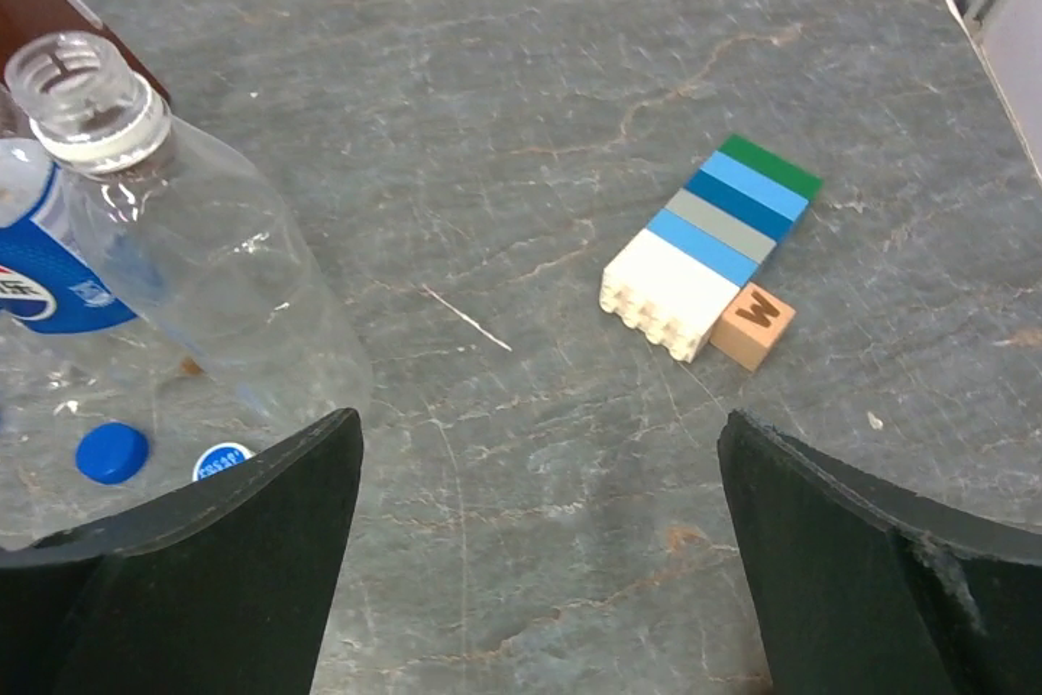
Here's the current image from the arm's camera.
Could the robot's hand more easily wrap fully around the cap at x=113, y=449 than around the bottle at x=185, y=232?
Yes.

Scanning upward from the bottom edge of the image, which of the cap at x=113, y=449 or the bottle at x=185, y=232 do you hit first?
The cap.

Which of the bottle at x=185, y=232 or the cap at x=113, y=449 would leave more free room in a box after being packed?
The cap.

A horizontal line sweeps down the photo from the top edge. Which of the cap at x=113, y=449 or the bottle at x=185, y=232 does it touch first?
The bottle.

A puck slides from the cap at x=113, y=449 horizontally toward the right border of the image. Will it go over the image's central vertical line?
Yes.

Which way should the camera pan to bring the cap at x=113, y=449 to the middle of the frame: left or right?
Left.

